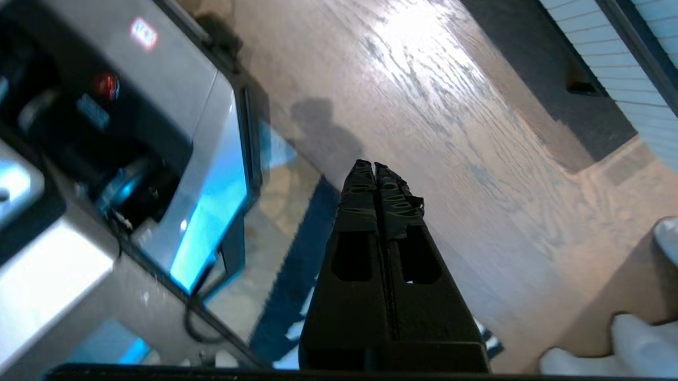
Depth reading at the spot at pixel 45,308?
26.4 cm
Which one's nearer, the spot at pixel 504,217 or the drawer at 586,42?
the drawer at 586,42
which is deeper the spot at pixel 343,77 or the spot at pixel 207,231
the spot at pixel 343,77
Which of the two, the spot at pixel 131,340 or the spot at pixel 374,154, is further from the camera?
the spot at pixel 374,154
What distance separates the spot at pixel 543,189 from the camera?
68.2 cm
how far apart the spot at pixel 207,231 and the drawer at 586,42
58.8 cm
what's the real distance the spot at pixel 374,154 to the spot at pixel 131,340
50.9 cm
